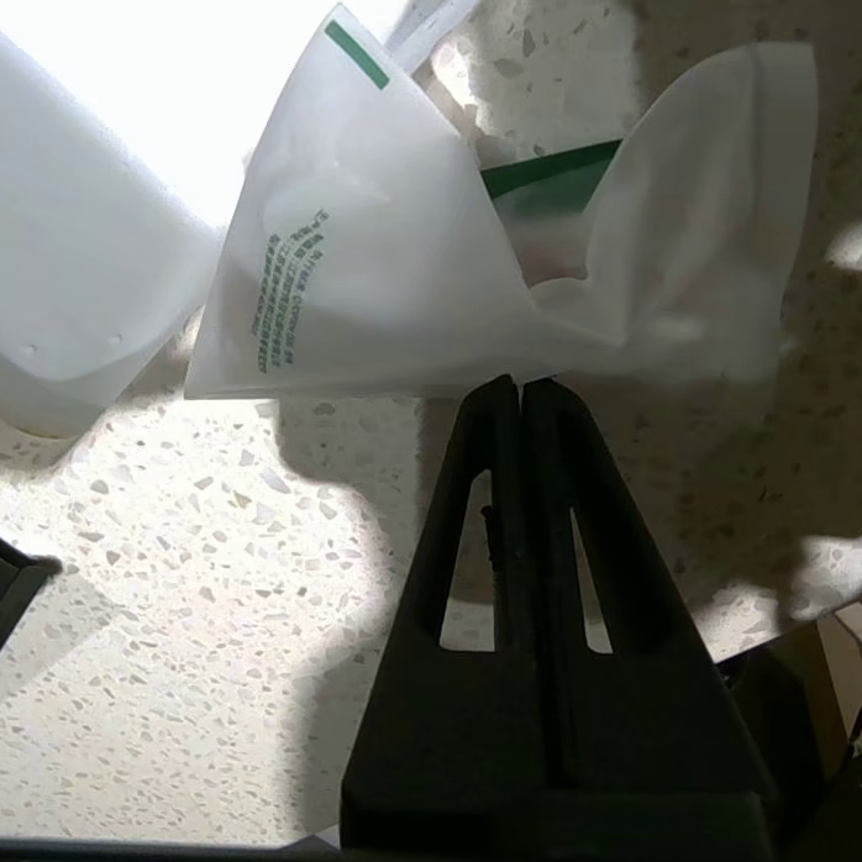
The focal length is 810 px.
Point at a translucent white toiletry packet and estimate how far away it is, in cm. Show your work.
Location: (373, 295)
Edge pixels: (239, 200), (797, 245)
Span in pixels = sqrt((797 - 239)^2 + (245 - 200)^2) = 560 px
Actual span ≈ 8.5 cm
Distance = focal length * actual span / span in pixels = 810 * 8.5 / 560 = 12.3 cm
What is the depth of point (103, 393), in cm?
16.2
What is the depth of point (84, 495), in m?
0.177
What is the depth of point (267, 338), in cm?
13.3
